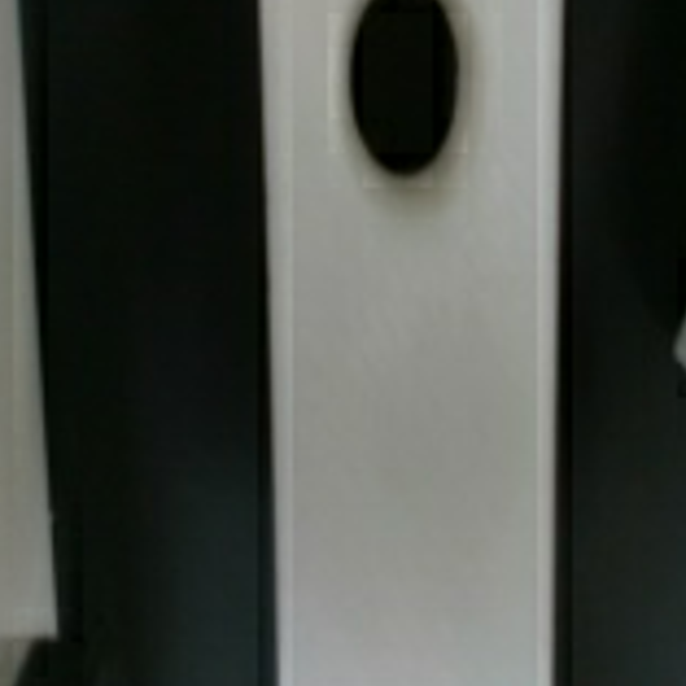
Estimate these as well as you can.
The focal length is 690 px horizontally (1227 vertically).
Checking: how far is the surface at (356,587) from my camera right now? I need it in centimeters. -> 7.7 cm.
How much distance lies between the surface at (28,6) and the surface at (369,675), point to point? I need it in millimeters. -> 70 mm.
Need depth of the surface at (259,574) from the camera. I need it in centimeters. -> 10.7 cm.
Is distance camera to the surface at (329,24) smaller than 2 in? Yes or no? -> No.
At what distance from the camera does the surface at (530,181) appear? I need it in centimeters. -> 7.0 cm.
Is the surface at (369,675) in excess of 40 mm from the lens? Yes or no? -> Yes.
